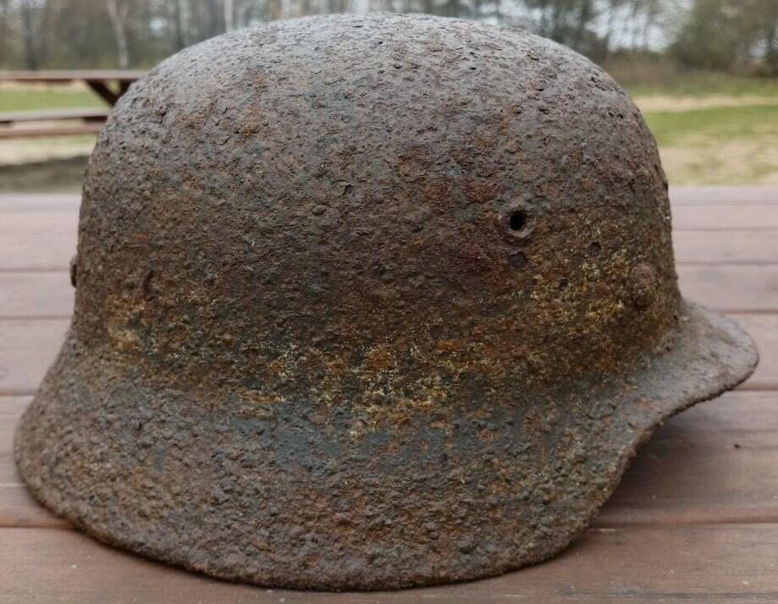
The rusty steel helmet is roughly twenty-two centimetres across.
